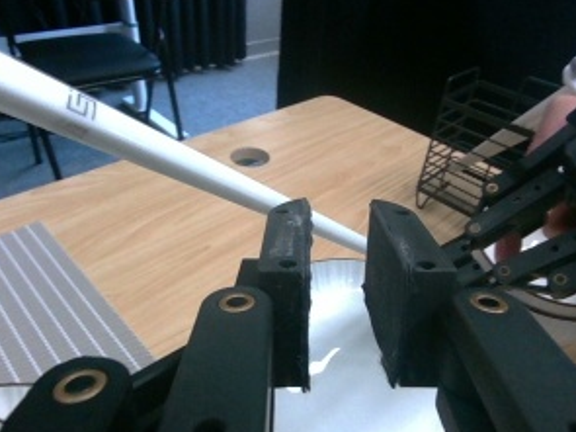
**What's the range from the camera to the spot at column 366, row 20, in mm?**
1522

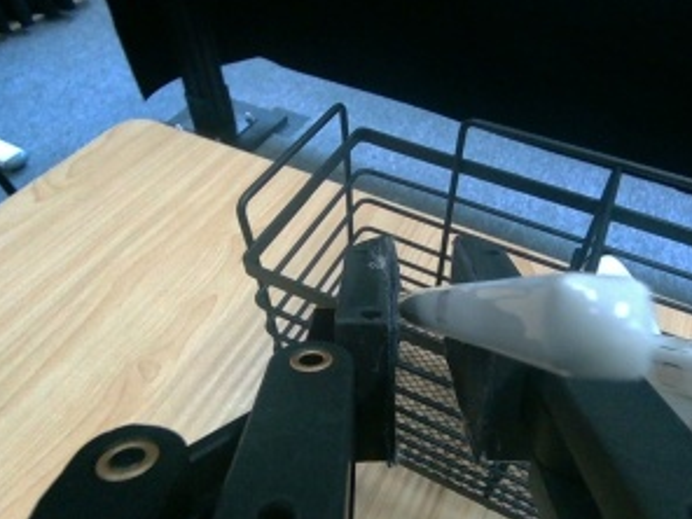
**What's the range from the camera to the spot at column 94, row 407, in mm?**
271

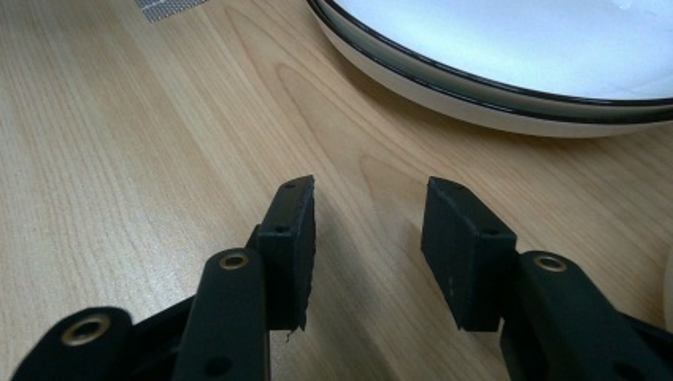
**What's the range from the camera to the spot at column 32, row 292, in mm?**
103

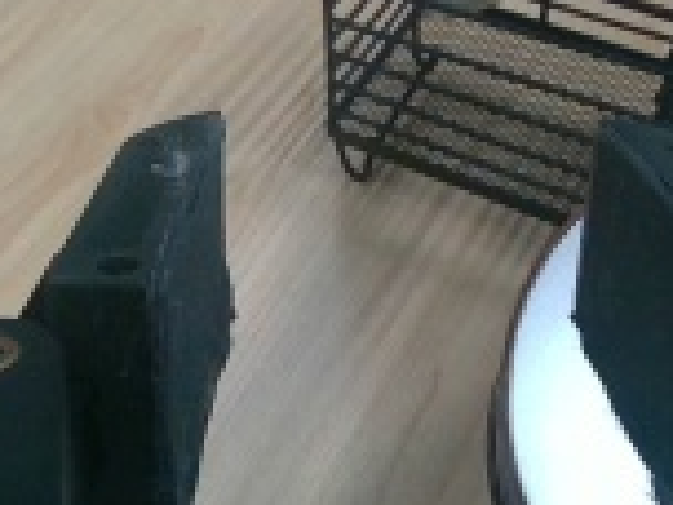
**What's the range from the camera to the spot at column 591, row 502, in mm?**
175

